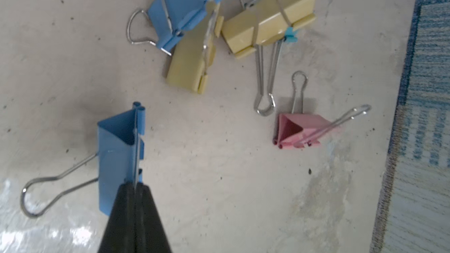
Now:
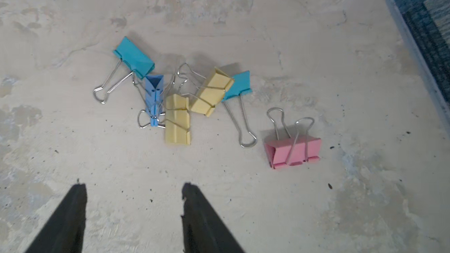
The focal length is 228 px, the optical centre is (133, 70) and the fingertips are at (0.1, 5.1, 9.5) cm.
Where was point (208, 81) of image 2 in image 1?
[287, 4]
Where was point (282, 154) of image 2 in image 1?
[302, 135]
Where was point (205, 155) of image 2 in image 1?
[211, 114]
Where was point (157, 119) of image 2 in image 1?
[178, 38]
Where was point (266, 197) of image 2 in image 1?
[257, 178]
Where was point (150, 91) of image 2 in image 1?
out of view
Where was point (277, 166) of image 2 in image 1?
[285, 145]
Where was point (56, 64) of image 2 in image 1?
out of view
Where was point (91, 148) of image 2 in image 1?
[13, 52]
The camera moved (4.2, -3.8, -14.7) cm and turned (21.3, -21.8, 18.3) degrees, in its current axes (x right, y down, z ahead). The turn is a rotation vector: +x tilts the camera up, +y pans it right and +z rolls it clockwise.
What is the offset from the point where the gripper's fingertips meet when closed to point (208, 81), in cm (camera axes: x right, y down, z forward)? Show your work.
Same point in image 1: (287, 4)
Lens distortion: small
Corrected for the turn = (287, 4) rotated by (-21.3, 21.8, -18.3) degrees = (409, 7)
Disparity in x = 409 − 208 = 201 px
Pixels from centre = 409 − 133 = 276 px
Depth = (focal length × move right − pixels from centre × move ahead) ÷ disparity = (228 × 4.2 − 276 × (-14.7)) ÷ 201 = (957.6 − (-4057.2)) ÷ 201 = 5014.8 ÷ 201 = 24.9 cm
Right of the camera = (x − centre x) × depth ÷ focal length = (208 − 133) × 24.9 ÷ 228 = 8.2 cm
Down from the camera = (y − centre y) × depth ÷ focal length = (81 − 70) × 24.9 ÷ 228 = 1.2 cm
Offset = (right, down, depth) − fingertips = (8.2, 1.2, 24.9) − (0.1, 5.1, 9.5) = (8.1, -3.9, 15.4) cm
Would closing now pinch that exact spot? no
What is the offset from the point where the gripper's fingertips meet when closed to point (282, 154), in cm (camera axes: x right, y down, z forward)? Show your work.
Same point in image 1: (302, 135)
Lens distortion: small
Corrected for the turn = (302, 135) rotated by (-21.3, 21.8, -18.3) degrees = (625, 187)
Disparity in x = 625 − 282 = 343 px
Pixels from centre = 625 − 133 = 492 px
Depth = (focal length × move right − pixels from centre × move ahead) ÷ disparity = (228 × 4.2 − 492 × (-14.7)) ÷ 343 = (957.6 − (-7232.4)) ÷ 343 = 8190 ÷ 343 = 23.9 cm
Right of the camera ≈ 15.7 cm
Down from the camera ≈ 8.2 cm
Offset = (right, down, depth) − fingertips = (15.7, 8.2, 23.9) − (0.1, 5.1, 9.5) = (15.6, 3.1, 14.4) cm
Would closing now pinch that exact spot? no
